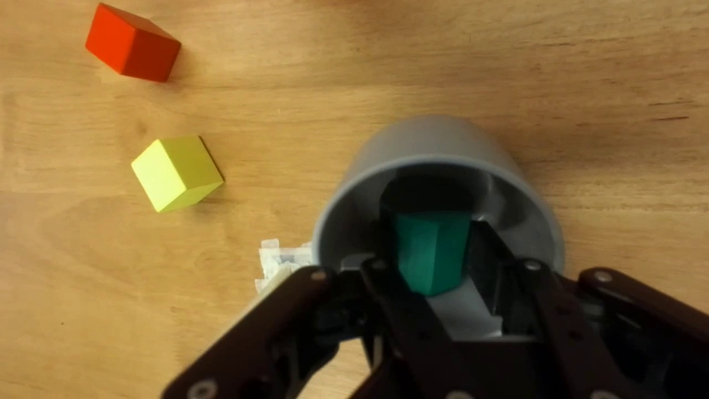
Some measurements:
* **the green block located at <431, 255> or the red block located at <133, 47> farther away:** The red block
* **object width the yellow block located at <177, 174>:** 42 mm
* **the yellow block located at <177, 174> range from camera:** 228 mm
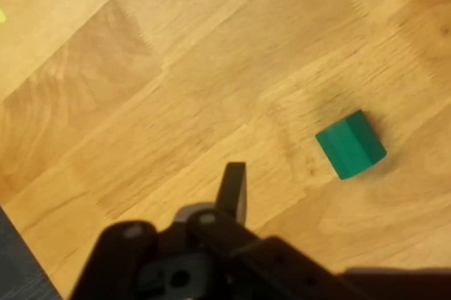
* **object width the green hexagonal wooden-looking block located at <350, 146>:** 38 mm
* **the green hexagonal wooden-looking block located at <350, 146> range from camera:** 283 mm
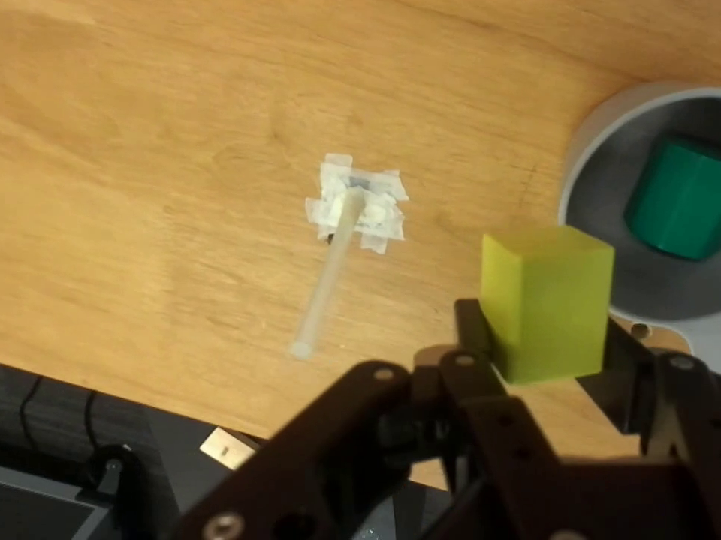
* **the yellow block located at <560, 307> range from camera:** 132 mm
